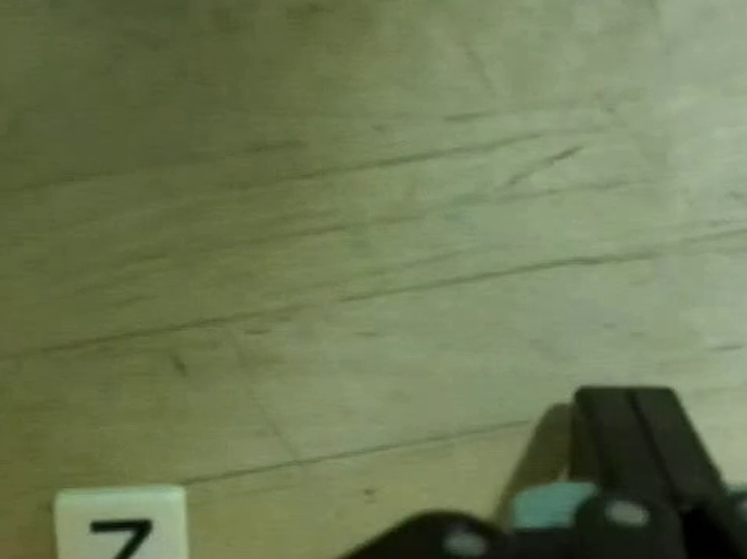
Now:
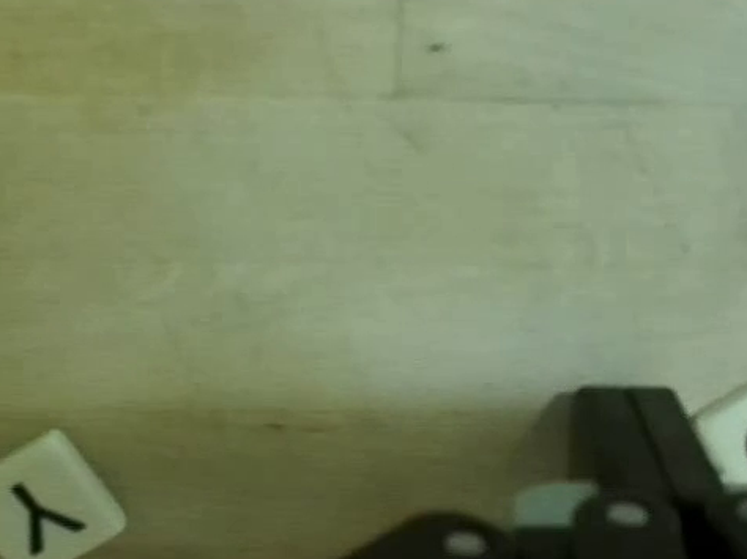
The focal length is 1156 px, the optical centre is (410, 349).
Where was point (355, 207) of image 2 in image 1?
out of view
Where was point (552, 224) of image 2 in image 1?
out of view
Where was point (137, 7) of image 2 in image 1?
hidden
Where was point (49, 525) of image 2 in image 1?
out of view
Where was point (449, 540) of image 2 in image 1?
on the gripper
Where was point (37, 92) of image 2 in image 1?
out of view
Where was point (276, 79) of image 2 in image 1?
hidden
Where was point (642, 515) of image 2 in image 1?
on the gripper
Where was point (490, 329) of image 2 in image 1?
out of view
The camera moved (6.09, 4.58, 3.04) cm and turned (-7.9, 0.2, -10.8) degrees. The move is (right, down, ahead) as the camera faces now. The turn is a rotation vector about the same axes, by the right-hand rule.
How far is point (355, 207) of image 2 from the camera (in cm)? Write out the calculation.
Match in image 1: out of view, so can't triangulate
Estimated depth: about 16.1 cm
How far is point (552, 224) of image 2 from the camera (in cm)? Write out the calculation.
Match in image 1: out of view, so can't triangulate
Estimated depth: about 16.3 cm
